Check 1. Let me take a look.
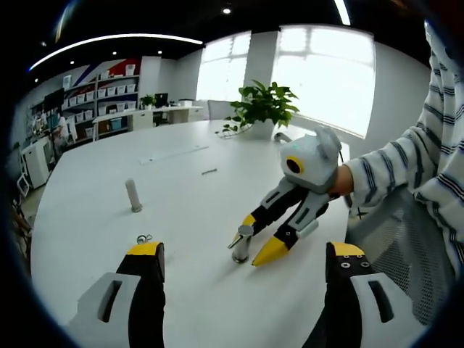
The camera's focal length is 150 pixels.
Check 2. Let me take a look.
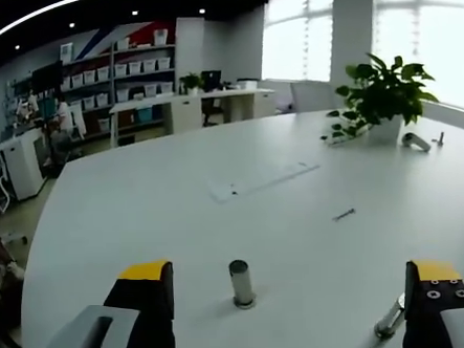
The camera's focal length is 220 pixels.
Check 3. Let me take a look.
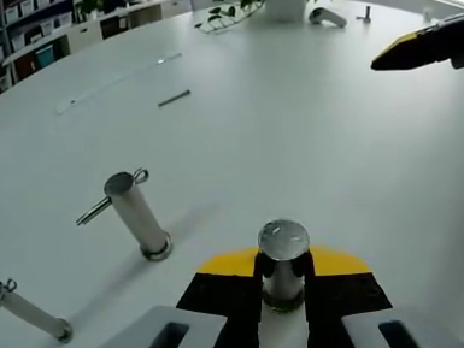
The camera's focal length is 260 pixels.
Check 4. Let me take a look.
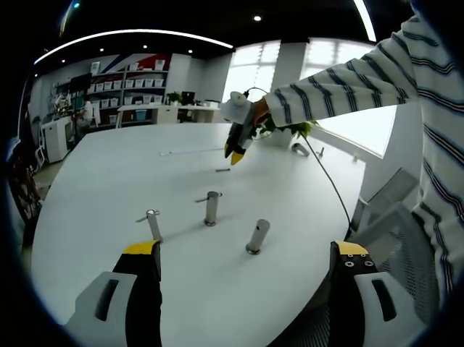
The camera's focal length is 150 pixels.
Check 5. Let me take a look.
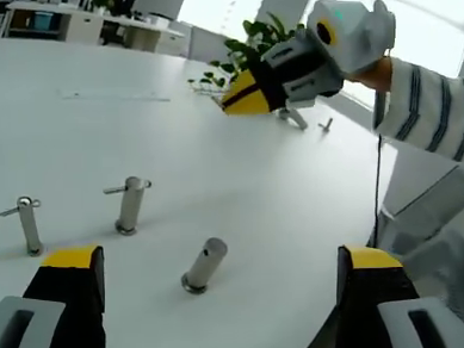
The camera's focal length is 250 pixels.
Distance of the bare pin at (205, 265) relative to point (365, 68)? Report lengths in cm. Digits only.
24.1
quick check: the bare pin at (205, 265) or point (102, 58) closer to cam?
bare pin at (205, 265)
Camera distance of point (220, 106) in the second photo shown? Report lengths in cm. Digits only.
412.0
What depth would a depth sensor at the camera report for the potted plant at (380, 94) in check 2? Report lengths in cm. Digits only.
63.8
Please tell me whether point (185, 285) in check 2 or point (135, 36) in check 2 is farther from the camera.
point (135, 36) in check 2
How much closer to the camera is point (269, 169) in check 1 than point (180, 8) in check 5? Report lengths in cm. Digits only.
313.7
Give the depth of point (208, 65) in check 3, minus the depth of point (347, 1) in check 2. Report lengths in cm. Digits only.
-152.7
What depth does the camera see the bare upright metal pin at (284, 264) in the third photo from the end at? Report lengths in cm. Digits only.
9.4
